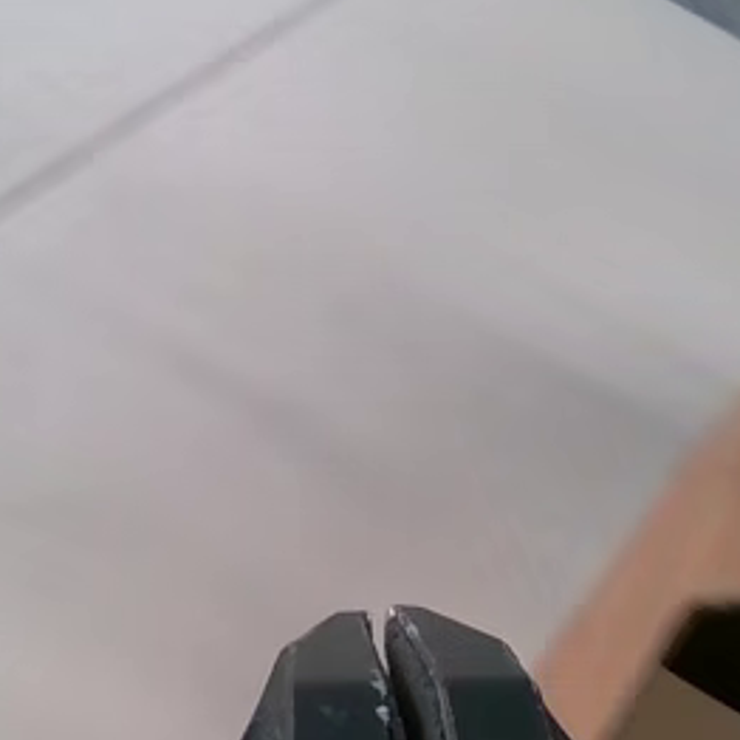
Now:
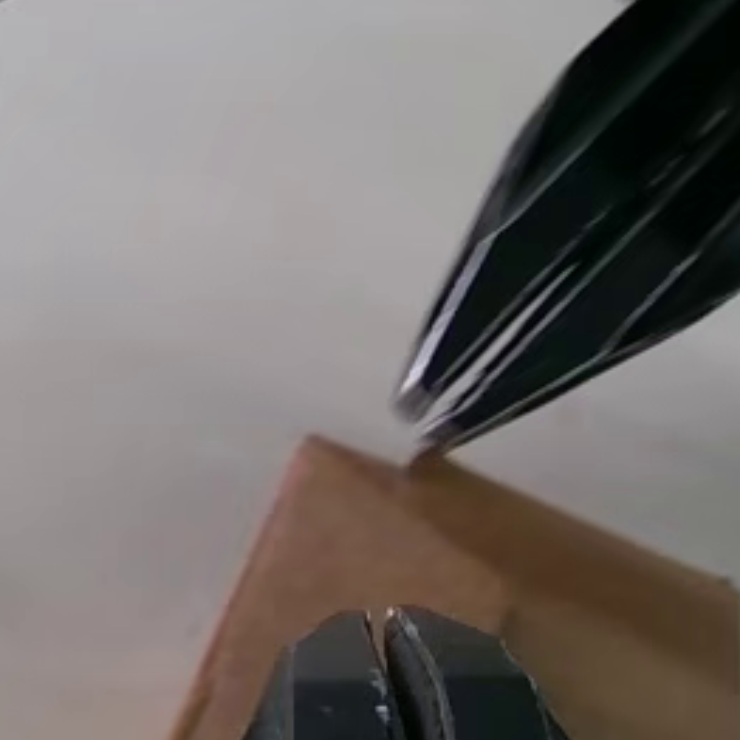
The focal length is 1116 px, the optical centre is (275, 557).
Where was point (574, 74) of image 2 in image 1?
moved
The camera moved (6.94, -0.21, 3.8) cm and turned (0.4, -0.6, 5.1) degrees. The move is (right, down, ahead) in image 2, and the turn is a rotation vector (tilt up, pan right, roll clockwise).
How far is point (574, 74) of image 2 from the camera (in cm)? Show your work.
In image 1: it moved, so can't triangulate
Depth by eye: about 11.9 cm
